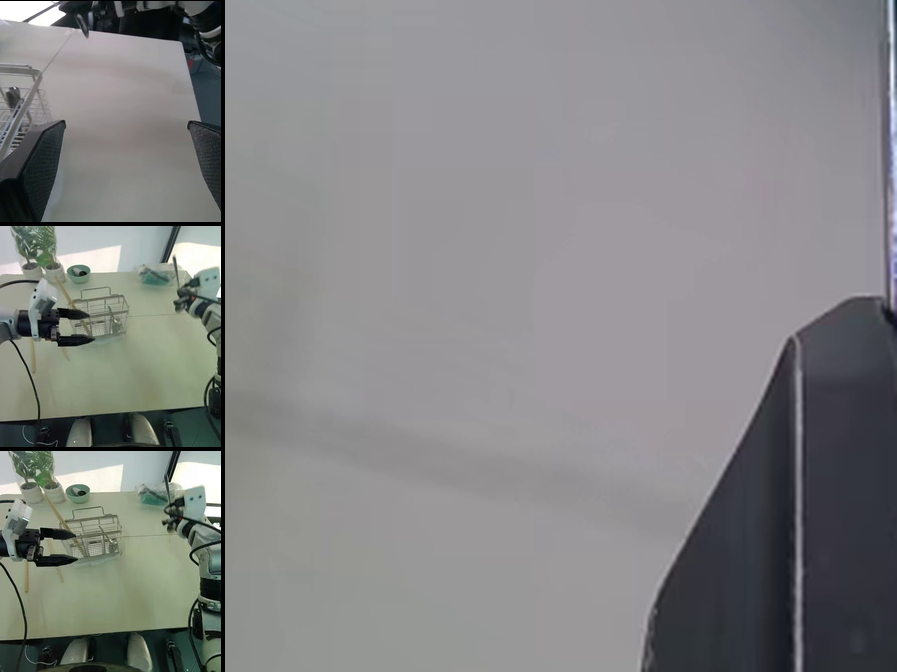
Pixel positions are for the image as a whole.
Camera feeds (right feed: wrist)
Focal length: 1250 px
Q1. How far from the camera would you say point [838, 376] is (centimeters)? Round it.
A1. around 8 cm

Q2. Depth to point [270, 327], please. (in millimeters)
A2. around 341 mm

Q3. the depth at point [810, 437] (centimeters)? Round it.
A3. around 7 cm

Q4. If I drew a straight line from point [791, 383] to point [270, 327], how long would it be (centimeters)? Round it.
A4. around 28 cm

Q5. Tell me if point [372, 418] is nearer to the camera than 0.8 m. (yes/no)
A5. yes

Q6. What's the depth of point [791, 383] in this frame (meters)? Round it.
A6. around 0.08 m

